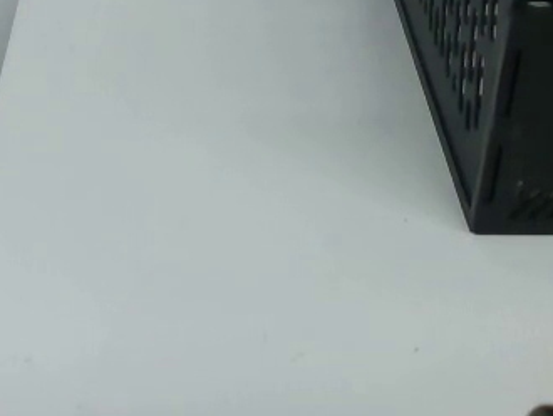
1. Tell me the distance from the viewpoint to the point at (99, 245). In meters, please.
0.384 metres
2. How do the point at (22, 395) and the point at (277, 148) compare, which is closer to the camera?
The point at (22, 395)
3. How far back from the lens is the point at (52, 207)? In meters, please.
0.402 metres
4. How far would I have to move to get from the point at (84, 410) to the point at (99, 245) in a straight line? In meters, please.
0.081 metres
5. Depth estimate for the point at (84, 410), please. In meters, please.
0.321 metres
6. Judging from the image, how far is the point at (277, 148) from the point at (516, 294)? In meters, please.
0.122 metres
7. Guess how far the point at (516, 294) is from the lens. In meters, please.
0.371 metres
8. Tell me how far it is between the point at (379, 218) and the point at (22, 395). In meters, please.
0.156 metres
